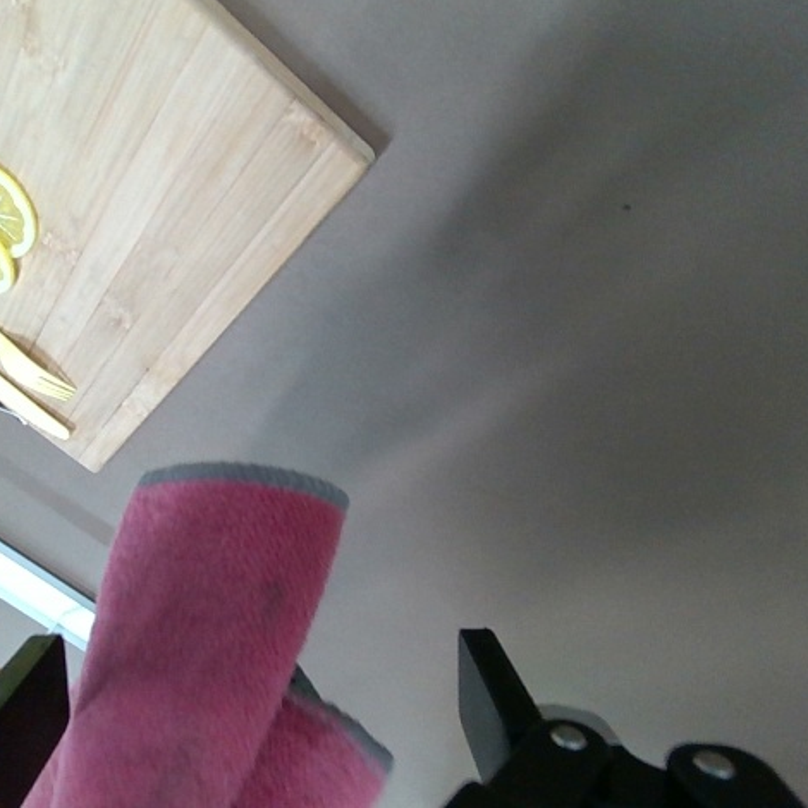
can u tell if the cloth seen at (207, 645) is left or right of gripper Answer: Left.
